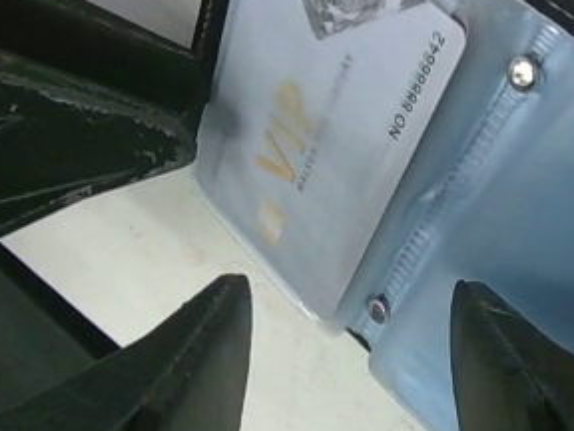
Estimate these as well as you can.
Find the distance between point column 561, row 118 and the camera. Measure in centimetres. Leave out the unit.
12.8

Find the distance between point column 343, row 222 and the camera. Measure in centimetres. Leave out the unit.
17.2

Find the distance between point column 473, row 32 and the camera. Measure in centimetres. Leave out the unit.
13.2

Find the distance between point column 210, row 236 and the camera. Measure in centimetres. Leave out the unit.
23.5

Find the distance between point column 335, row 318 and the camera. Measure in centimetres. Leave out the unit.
18.9

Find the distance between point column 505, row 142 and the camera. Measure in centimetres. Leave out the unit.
13.8

